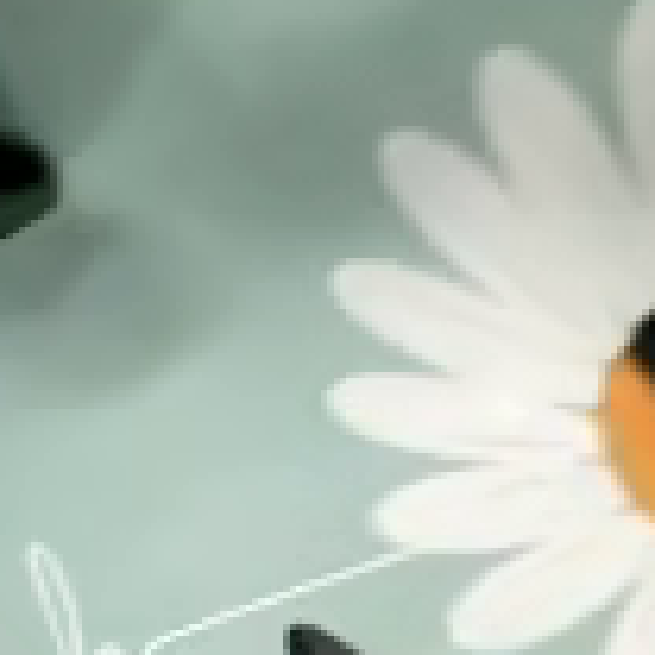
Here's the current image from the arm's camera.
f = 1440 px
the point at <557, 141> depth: 212mm
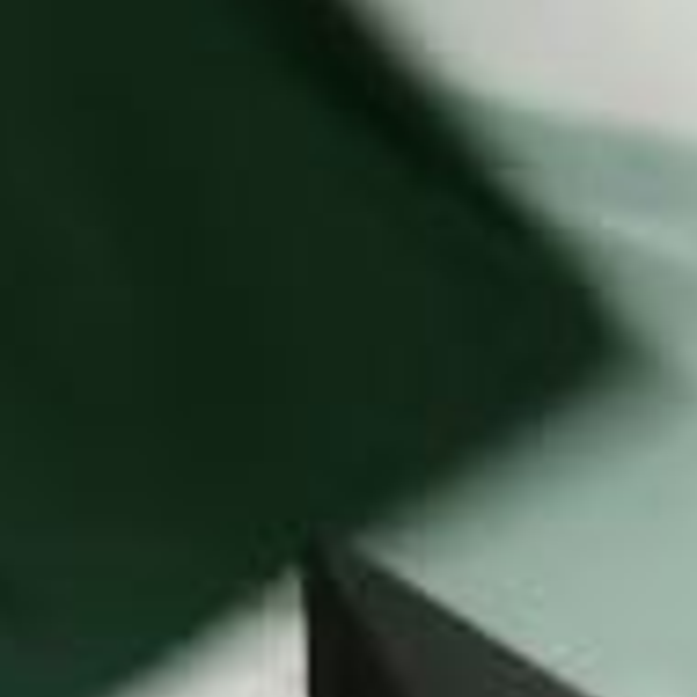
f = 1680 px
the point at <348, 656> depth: 178mm
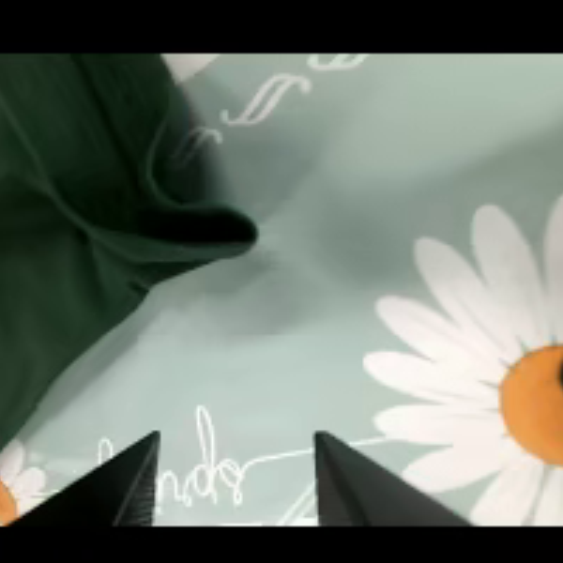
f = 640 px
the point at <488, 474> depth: 214mm
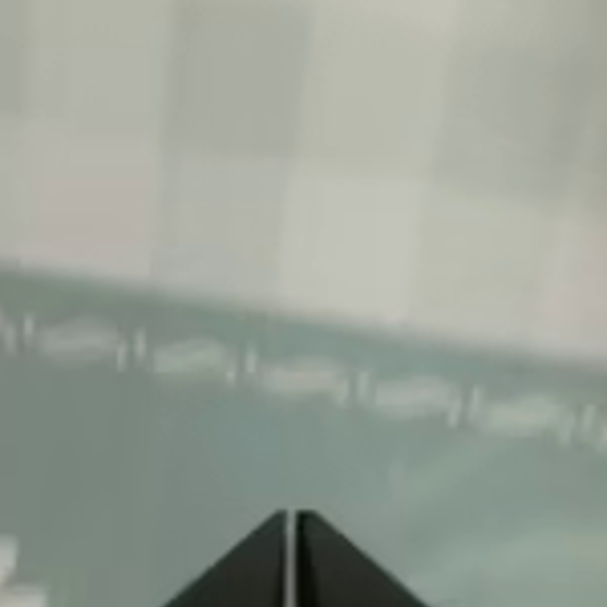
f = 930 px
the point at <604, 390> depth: 300mm
